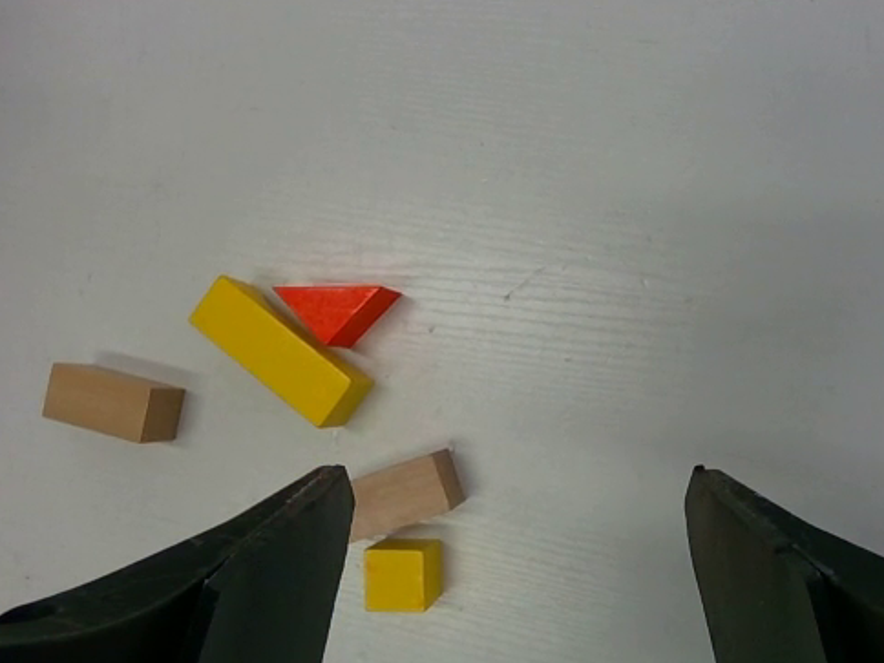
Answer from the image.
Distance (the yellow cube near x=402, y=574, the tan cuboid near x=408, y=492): 3.3 centimetres
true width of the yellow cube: 3.3 centimetres
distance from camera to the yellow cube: 28.5 centimetres
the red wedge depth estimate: 28.9 centimetres
